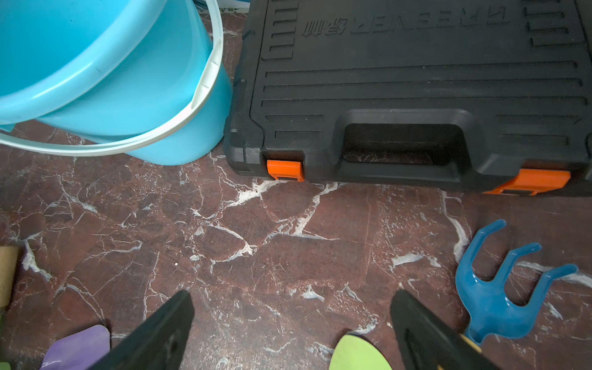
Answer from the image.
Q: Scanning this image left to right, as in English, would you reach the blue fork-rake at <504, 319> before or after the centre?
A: after
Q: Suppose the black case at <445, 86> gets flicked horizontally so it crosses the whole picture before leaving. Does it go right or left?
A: left
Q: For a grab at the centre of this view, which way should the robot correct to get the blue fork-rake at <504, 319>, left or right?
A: right
